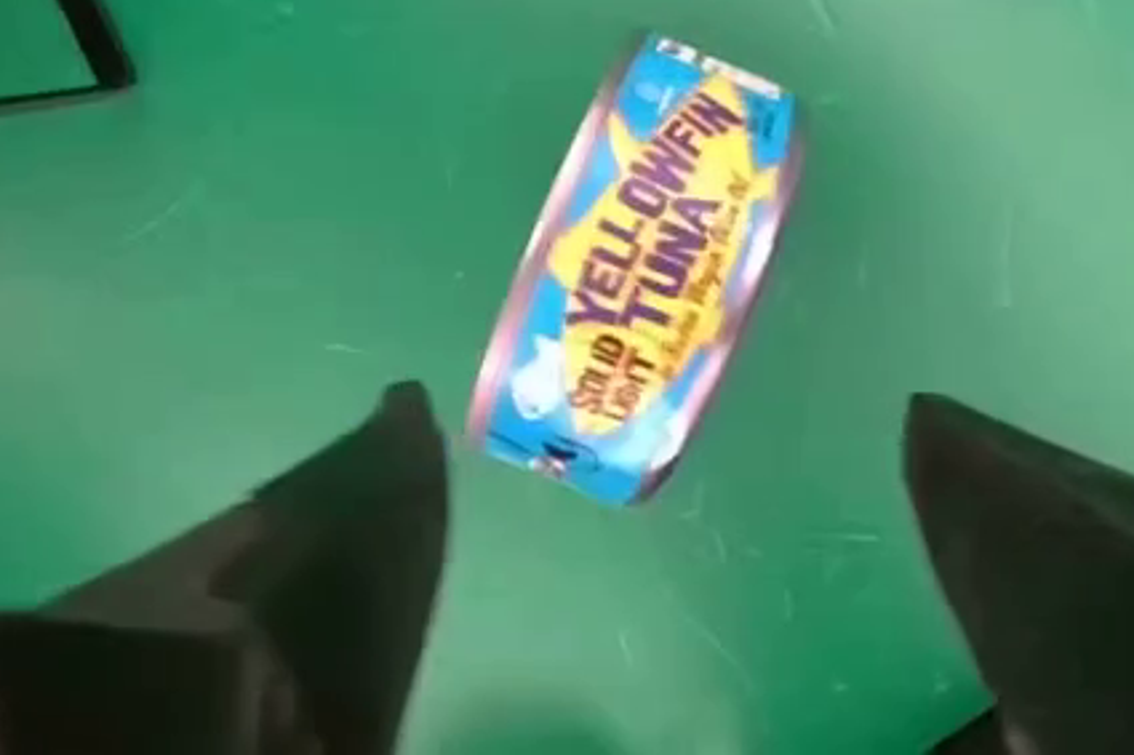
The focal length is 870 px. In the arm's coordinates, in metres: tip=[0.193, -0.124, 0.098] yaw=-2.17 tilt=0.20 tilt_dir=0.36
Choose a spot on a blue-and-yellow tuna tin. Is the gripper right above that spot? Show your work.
Blue-and-yellow tuna tin: at (673, 190)
Going straight down, the gripper lands at: (689, 383)
Offset right in the image ≈ -0.003 m
Offset up in the image ≈ 0.027 m
Image right, in the arm's axes = (cos(yaw), sin(yaw)) = (cos(-2.17), sin(-2.17)) = (-0.564, -0.826)
Image up, in the arm's axes = (-sin(yaw), cos(yaw)) = (0.826, -0.564)
Move = offset right * image right + offset up * image up = -0.003 * (-0.564, -0.826) + 0.027 * (0.826, -0.564) = (0.024, -0.013) m
New position = tip + move = (0.193, -0.124) + (0.024, -0.013) = (0.217, -0.137) m
Length of the move = sqrt(0.024^2 + (-0.013)^2) = 0.027 m
Lined up (within 0.02 m)? 0.027 >= 0.02, so no
